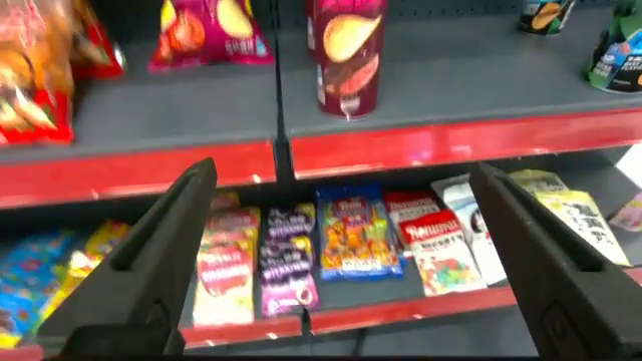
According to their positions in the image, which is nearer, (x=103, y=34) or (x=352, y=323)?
(x=103, y=34)

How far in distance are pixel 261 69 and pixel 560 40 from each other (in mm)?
429

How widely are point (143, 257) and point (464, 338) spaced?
42.62 inches

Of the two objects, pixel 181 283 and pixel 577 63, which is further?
pixel 577 63

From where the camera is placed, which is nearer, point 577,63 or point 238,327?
point 577,63

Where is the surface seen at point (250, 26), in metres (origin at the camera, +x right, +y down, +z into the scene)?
(-0.098, -0.212, 0.421)

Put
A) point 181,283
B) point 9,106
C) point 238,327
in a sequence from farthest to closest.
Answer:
point 238,327 > point 9,106 > point 181,283

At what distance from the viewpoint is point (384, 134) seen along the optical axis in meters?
0.324

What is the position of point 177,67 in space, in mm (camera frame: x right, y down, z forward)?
(-207, -169, 449)

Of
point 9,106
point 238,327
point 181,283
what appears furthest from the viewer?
point 238,327

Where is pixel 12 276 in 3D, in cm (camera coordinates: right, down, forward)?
(-65.5, 18.2, 67.1)

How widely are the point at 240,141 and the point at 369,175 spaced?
1.671 feet

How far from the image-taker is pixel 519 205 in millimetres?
103

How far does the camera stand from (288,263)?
0.664 m

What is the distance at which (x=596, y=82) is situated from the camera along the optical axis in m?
0.374

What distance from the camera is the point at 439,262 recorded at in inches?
25.79

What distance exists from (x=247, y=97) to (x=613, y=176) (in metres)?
0.964

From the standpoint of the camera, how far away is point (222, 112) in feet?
1.163

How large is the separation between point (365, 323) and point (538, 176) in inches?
22.83

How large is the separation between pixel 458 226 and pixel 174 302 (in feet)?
2.234

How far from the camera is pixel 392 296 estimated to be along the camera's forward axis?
0.631 metres

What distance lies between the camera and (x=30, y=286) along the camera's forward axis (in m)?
0.666

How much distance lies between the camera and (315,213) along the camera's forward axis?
744mm
